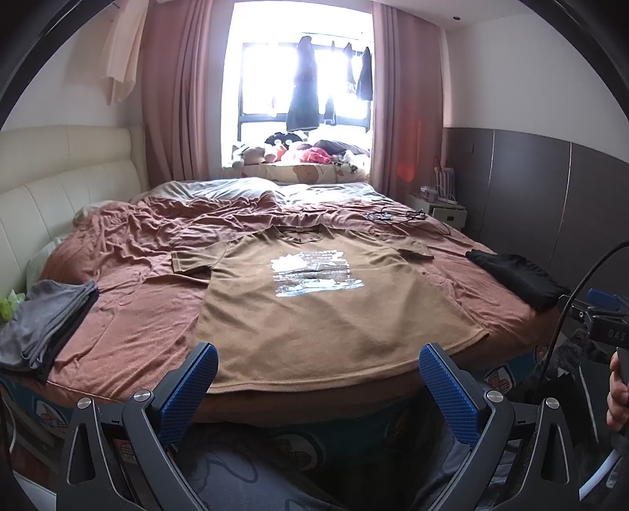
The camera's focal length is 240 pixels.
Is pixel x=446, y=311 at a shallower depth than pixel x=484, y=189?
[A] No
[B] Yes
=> B
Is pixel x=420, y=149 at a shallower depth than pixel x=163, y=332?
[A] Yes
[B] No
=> B
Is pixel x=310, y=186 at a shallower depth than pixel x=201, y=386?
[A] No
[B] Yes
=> A
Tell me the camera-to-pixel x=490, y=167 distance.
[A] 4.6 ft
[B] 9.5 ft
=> A
